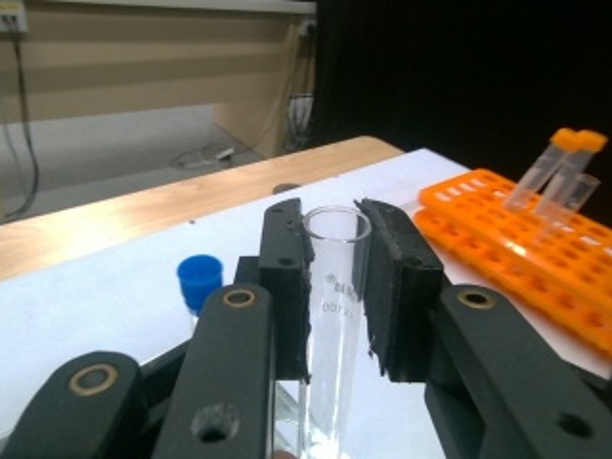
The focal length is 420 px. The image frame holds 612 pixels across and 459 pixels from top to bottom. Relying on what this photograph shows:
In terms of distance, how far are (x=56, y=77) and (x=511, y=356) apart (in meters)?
1.51

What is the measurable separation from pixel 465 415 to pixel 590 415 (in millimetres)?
23

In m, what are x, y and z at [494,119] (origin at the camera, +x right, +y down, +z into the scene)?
(0.509, -0.298, 1.142)

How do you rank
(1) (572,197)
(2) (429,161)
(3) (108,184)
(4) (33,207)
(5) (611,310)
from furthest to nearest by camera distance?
(3) (108,184), (4) (33,207), (2) (429,161), (1) (572,197), (5) (611,310)

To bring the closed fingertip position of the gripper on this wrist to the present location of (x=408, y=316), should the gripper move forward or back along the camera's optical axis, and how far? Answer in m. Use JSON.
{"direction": "back", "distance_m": 0.031}

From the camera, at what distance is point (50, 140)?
71.60 inches

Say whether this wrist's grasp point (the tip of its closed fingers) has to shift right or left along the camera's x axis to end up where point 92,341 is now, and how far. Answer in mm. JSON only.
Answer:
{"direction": "left", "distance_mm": 141}

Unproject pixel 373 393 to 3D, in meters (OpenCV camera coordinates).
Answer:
(0.043, 0.104, 0.266)

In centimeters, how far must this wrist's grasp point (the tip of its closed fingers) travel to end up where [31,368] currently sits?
22.3

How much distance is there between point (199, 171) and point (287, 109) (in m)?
0.47

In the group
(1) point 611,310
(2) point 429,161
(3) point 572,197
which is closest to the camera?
(1) point 611,310

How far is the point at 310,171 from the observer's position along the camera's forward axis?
55.2 cm

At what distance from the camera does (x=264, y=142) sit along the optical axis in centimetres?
197.0

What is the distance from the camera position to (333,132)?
4.934 ft

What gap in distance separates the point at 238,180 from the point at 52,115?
113.0 cm

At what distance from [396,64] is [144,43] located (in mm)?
834

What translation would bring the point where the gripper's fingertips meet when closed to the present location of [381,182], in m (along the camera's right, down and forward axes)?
(0.087, -0.059, 0.402)

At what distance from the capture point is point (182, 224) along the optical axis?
0.38 meters

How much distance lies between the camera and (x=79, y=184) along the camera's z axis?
157.6 cm

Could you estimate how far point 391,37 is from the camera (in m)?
1.34

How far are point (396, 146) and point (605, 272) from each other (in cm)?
112.3

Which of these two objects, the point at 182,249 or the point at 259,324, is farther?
the point at 182,249

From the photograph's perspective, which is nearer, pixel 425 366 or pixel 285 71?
pixel 425 366

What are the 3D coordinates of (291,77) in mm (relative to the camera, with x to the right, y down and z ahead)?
(-62, -642, 1751)

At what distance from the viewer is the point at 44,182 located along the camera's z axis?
5.065 ft

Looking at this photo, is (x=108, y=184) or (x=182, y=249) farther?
(x=108, y=184)

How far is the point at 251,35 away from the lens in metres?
1.58
